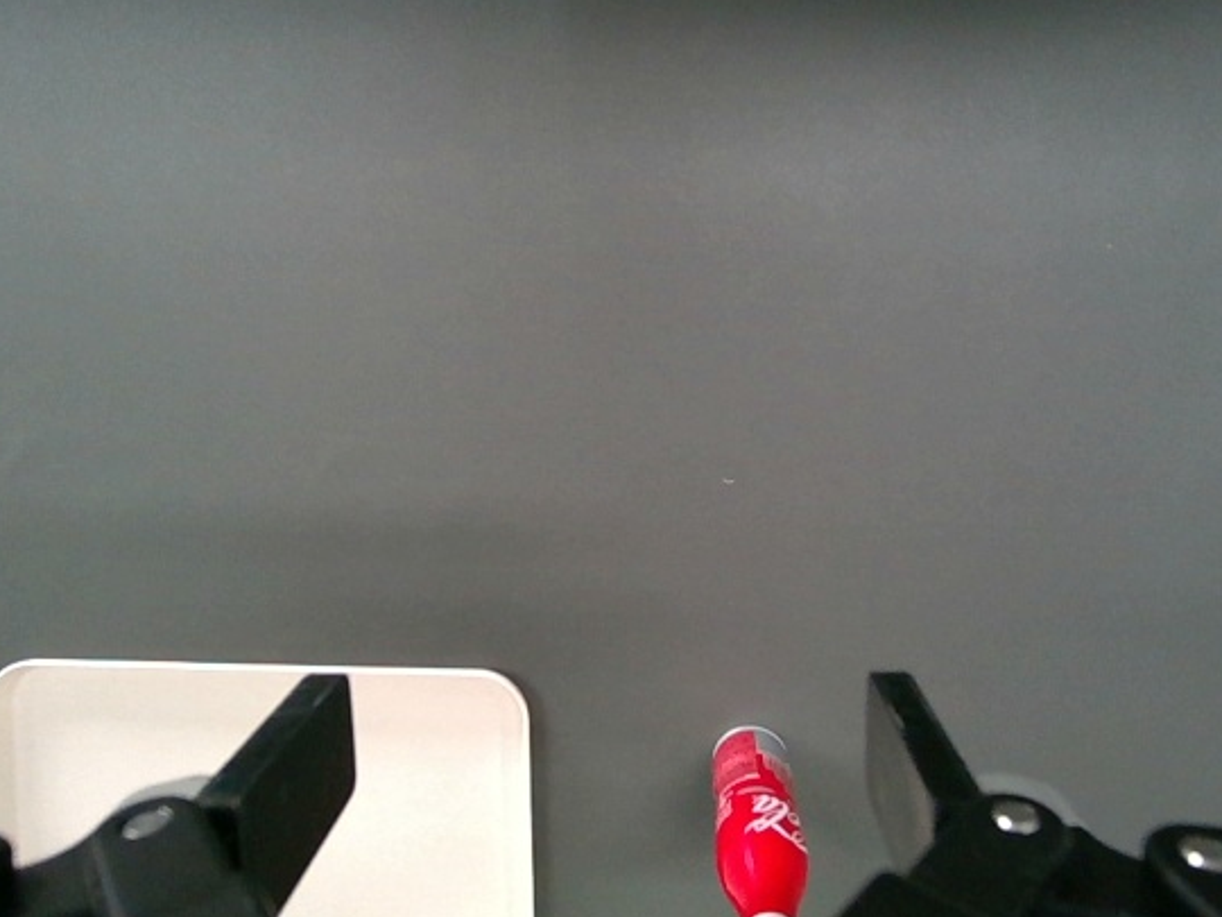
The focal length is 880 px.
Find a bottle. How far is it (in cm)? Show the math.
Position in the image: (756, 823)
Edges: (715, 830), (801, 827)
Size in pixels = sqrt((801 - 715)^2 + (830 - 827)^2) = 86 px
Physical size ≈ 4.9 cm
Depth = focal length * physical size / size in pixels = 880 * 4.9 / 86 = 50.1 cm
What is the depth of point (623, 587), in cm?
58.6
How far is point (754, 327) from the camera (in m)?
0.565
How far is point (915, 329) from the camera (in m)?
0.563
